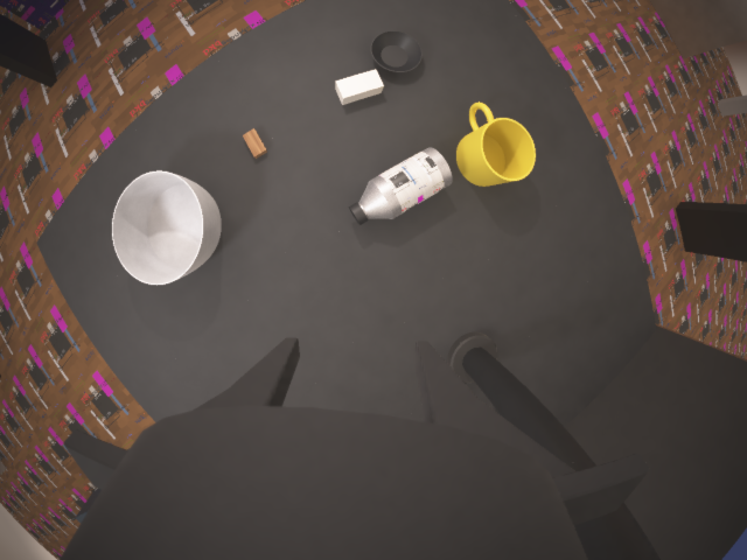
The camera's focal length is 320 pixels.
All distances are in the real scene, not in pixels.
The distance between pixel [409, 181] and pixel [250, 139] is 237 millimeters.
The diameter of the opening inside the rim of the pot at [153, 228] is 145 millimeters.
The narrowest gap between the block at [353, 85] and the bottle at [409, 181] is 114 millimeters.
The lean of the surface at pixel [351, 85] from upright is 90 degrees.
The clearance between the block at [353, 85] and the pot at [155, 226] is 233 millimeters.
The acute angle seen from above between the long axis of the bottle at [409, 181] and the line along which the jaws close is 33 degrees.
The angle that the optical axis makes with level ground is 77 degrees.
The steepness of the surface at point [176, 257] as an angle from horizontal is 0 degrees.
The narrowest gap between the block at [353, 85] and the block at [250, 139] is 131 millimeters.
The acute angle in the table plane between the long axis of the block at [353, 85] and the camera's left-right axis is 22 degrees.
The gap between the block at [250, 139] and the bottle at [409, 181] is 149 millimeters.
